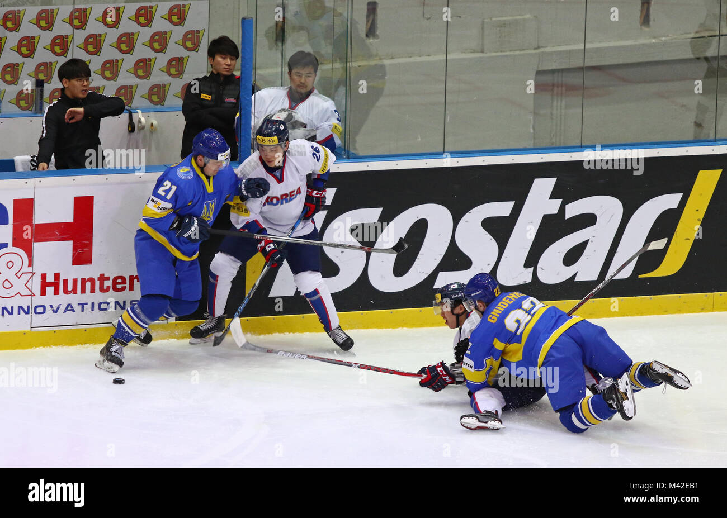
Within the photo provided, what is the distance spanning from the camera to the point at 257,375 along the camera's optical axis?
945cm

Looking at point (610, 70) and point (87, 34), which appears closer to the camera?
point (610, 70)

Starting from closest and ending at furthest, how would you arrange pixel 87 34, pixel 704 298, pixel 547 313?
pixel 547 313 < pixel 704 298 < pixel 87 34

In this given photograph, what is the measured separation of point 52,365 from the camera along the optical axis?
371 inches

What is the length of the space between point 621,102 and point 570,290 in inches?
66.9

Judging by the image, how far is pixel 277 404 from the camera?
339 inches

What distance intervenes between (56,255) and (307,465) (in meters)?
3.17

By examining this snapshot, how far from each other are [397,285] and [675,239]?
6.22 ft

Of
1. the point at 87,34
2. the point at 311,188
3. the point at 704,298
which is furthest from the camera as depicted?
the point at 87,34

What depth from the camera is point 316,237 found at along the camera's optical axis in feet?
34.3

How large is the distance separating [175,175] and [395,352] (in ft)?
6.36

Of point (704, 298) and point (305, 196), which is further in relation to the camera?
point (704, 298)

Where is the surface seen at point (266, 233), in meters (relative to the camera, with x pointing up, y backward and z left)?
(0.14, -10.08, 0.53)

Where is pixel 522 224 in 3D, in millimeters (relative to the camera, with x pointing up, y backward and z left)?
(211, -11328, -983)

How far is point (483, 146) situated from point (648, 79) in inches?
85.2

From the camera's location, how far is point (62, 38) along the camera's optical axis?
54.6 ft

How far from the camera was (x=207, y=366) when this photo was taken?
9680 mm

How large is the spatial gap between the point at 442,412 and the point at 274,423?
2.73 ft

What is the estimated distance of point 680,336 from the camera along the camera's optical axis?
1092 centimetres

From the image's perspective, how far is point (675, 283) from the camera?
38.7 ft

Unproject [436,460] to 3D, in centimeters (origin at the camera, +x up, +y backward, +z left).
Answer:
(-80, -724, -29)

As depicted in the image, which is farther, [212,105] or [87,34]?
[87,34]

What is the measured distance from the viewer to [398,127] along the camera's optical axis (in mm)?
11477
